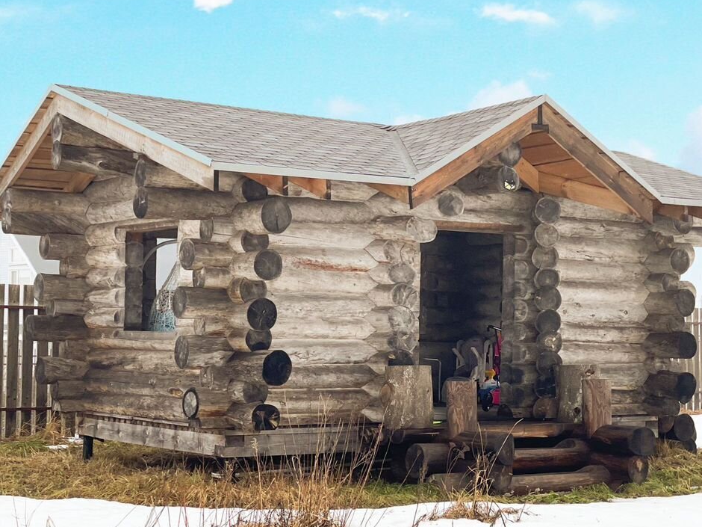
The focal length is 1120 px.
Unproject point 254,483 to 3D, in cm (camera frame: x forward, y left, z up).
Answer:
(1070, 92, -210)

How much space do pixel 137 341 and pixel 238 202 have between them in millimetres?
2646

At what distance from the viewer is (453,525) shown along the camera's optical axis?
8.71 meters

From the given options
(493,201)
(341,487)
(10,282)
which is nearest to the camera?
(341,487)

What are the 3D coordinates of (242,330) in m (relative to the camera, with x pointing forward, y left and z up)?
(10.99, 1.06, -0.65)

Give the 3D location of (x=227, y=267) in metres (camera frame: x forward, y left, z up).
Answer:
(11.16, 1.22, -0.04)

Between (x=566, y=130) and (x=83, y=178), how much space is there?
591 cm

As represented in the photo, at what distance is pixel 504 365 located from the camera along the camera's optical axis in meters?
13.0

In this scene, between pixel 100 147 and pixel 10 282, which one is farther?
pixel 10 282

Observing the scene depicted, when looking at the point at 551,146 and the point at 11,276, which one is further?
the point at 11,276

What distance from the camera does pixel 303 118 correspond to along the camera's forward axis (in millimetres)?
13675

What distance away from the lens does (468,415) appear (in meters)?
11.4

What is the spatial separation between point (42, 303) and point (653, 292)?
7530mm

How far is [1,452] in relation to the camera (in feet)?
47.3

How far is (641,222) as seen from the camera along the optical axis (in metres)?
13.7

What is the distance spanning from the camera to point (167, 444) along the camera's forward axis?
39.3ft

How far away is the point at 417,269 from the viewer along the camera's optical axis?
1204cm

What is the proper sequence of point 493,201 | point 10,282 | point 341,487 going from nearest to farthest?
point 341,487, point 493,201, point 10,282

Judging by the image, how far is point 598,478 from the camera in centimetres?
1178

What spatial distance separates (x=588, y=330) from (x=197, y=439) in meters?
4.85

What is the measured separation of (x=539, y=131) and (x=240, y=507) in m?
5.07

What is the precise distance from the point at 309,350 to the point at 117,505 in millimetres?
2456

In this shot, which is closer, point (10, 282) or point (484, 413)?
point (484, 413)
